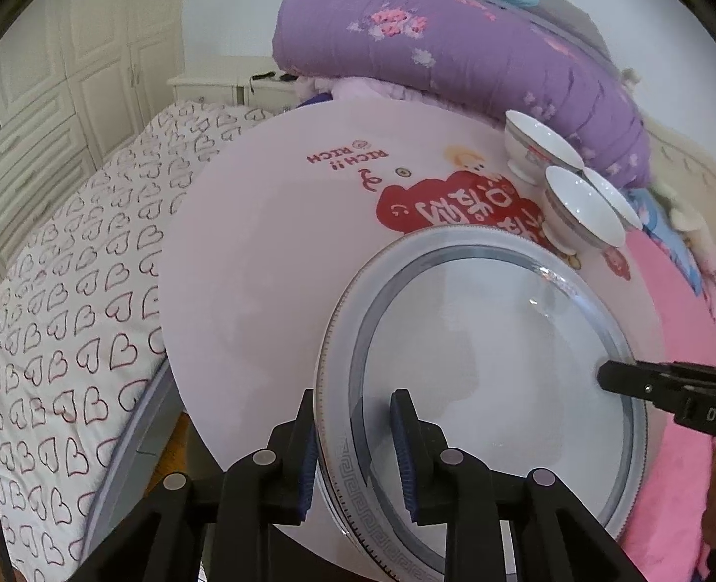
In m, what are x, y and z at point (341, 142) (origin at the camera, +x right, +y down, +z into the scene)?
(-0.019, -0.182, 0.363)

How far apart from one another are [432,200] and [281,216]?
0.155 meters

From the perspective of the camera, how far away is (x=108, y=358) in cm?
60.2

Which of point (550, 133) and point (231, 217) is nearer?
point (231, 217)

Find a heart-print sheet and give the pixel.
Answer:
(57, 292)

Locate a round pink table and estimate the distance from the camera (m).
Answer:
[275,252], 0.247 m

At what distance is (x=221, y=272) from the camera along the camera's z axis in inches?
9.05

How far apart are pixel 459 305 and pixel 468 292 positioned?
0.035ft

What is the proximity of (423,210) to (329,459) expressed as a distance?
0.850ft

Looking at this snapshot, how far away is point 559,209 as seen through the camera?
274mm

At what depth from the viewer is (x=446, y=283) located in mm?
167

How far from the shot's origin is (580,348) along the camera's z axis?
0.185 meters

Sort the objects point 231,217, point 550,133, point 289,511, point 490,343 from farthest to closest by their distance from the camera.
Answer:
point 550,133
point 231,217
point 490,343
point 289,511

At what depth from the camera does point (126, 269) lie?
2.405 feet

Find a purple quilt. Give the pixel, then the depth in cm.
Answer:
[453, 50], 55.4 cm

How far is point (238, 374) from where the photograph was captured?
0.192 m

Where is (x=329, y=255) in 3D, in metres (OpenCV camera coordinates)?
(-0.023, -0.028, 0.252)

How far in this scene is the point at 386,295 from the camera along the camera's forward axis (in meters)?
0.145

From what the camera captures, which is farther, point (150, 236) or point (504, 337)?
point (150, 236)

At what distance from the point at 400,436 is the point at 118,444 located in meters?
0.810
